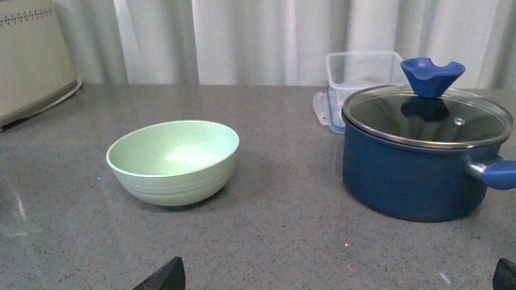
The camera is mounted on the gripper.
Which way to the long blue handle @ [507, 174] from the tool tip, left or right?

Right.

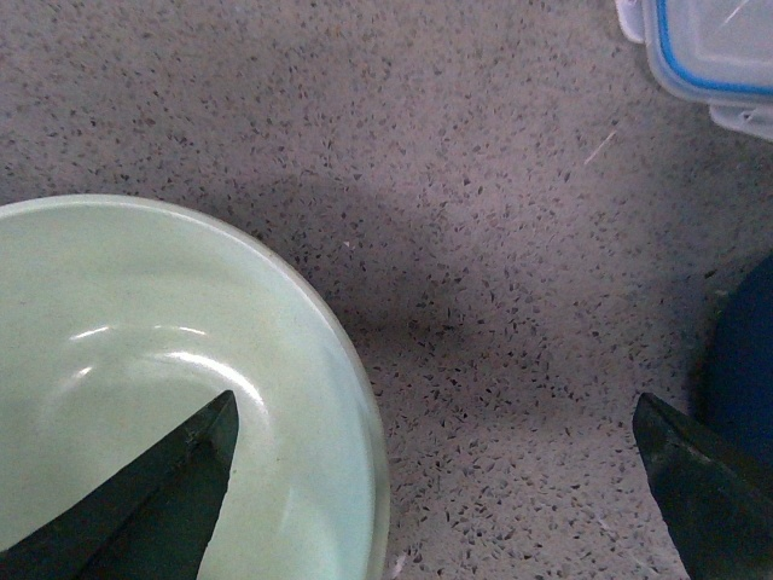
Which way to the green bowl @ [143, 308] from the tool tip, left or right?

Left.

